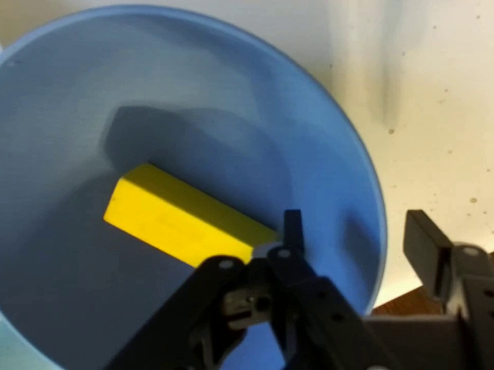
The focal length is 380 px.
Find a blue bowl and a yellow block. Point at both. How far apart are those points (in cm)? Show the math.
Blue bowl: pixel (68, 169), depth ~ 19.0 cm
Yellow block: pixel (170, 216), depth ~ 19.5 cm
Gap in the image plane ~ 5.5 cm
Depth gap = 19.5 - 19.0 = 0.5 cm
Total distance = sqrt(gap in the image plane**2 + depth gap**2) = sqrt(5.5**2 + 0.5**2) = 5.5 cm
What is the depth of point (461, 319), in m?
0.094
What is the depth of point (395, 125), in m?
0.194
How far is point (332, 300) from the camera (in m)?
0.094
